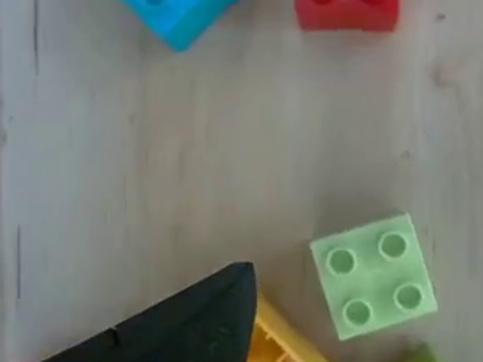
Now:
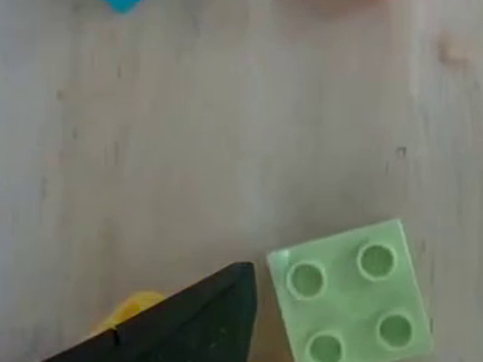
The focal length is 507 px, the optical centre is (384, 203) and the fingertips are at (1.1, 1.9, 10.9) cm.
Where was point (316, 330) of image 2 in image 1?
[350, 298]
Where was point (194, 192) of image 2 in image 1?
[245, 192]
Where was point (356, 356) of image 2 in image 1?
[380, 316]
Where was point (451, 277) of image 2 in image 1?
[448, 255]
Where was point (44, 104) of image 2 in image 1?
[120, 125]
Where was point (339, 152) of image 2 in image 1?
[358, 158]
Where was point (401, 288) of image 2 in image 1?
[412, 266]
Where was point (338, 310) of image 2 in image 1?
[366, 283]
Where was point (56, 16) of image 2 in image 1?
[126, 55]
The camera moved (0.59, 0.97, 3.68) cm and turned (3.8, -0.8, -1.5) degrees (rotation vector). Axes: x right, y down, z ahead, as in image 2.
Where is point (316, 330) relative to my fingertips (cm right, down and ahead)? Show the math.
Same point in image 1: (350, 298)
Lens distortion: small
With the camera's turn undone = (350, 298) rotated by (-3.8, 0.8, 1.5) degrees = (354, 332)
Disparity in x = 354 - 316 = 38 px
Pixels from centre = 354 - 384 = -30 px
Depth = (focal length * move right - pixels from centre * move ahead) / disparity = (507 * 0.59 - (-30) * 3.68) / 38 = (299.13 - (-110.4)) / 38 = 409.53 / 38 = 10.8 cm
Right of the camera = (x - centre x) * depth / focal length = (316 - 384) * 10.8 / 507 = -1.4 cm
Down from the camera = (y - centre y) * depth / focal length = (330 - 203) * 10.8 / 507 = 2.7 cm
From the fingertips = (right, down, depth) - fingertips = (-1.4, 2.7, 10.8) - (1.1, 1.9, 10.9) = (-2.5, 0.8, -0.1) cm
Would closing now pinch that exact spot? maybe
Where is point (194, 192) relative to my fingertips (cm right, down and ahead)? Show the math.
Same point in image 1: (245, 192)
Lens distortion: small
With the camera's turn undone = (245, 192) rotated by (-3.8, 0.8, 1.5) degrees = (252, 222)
Disparity in x = 252 - 194 = 58 px
Pixels from centre = 252 - 384 = -132 px
Depth = (focal length * move right - pixels from centre * move ahead) / disparity = (507 * 0.59 - (-132) * 3.68) / 58 = (299.13 - (-485.76)) / 58 = 784.89 / 58 = 13.5 cm
Right of the camera = (x - centre x) * depth / focal length = (194 - 384) * 13.5 / 507 = -5.1 cm
Down from the camera = (y - centre y) * depth / focal length = (192 - 203) * 13.5 / 507 = -0.3 cm
From the fingertips = (right, down, depth) - fingertips = (-5.1, -0.3, 13.5) - (1.1, 1.9, 10.9) = (-6.2, -2.2, 2.6) cm
Would closing now pinch that exact spot? no
